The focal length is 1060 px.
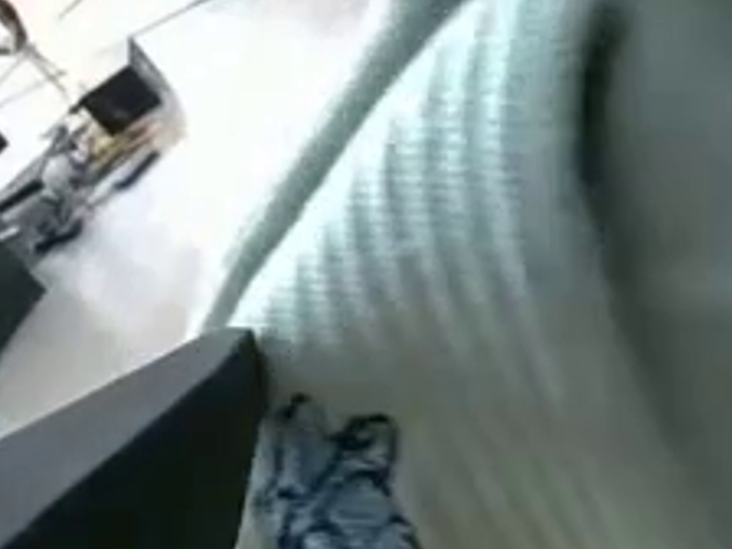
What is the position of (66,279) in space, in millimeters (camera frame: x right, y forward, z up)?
(-996, 3760, -11)

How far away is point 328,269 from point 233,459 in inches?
0.75

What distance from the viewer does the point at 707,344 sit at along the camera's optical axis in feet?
0.305

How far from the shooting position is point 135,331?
122.88 inches

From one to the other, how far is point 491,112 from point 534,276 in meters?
0.014

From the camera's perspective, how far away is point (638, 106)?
9.0 cm

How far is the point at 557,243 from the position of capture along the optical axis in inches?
3.51

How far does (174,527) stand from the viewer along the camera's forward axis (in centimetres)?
8.8

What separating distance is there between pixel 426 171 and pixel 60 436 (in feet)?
0.119

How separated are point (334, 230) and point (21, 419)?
323.0 cm

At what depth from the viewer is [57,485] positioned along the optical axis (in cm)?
7.6

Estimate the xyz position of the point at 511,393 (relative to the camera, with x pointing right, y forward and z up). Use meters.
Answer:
(0.013, 0.096, -0.011)

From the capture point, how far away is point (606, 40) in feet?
0.294

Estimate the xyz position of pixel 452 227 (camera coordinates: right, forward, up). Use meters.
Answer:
(0.008, 0.092, 0.004)

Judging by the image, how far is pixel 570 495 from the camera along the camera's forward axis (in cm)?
9.9

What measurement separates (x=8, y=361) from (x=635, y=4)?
3604 mm

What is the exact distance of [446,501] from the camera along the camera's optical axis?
0.105 meters
